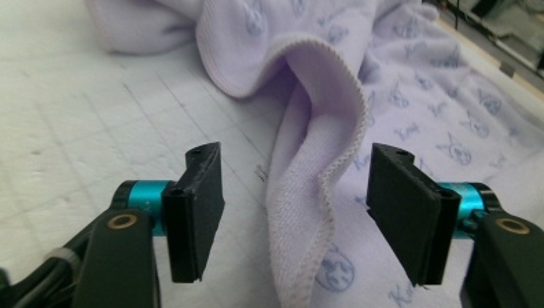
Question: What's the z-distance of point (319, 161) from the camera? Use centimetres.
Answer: 11 cm.

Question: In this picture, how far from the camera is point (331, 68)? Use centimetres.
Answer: 14 cm.

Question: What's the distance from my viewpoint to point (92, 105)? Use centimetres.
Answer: 14 cm.

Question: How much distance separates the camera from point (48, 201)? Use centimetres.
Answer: 11 cm.

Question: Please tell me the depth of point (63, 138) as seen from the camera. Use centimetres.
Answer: 13 cm.

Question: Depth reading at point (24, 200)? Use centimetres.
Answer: 11 cm.

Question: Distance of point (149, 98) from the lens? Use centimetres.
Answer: 15 cm.

